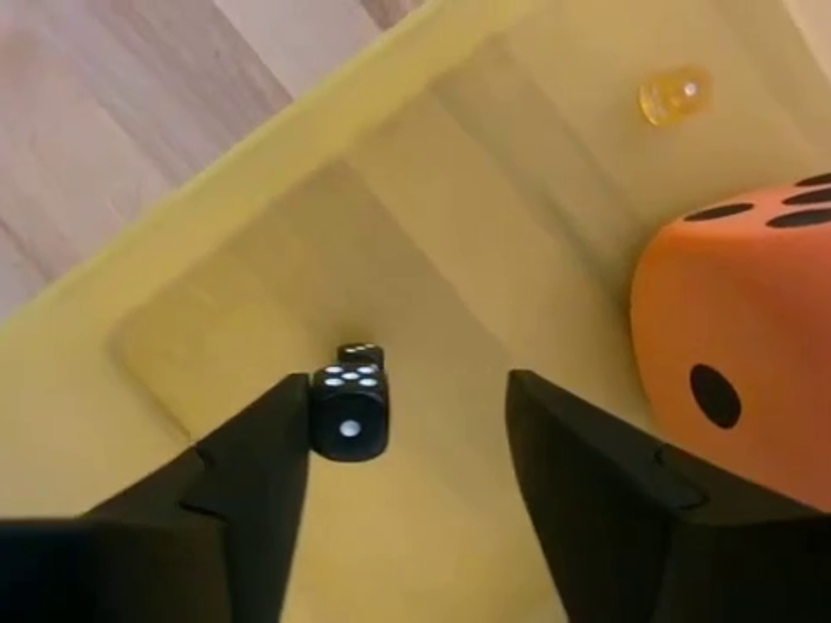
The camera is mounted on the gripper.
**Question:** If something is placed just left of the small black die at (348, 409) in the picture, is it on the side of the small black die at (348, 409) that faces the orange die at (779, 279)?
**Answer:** no

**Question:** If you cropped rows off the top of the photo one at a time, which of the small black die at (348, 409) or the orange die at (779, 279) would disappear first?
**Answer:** the orange die

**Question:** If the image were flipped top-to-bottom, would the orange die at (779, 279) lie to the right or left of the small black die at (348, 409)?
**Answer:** right

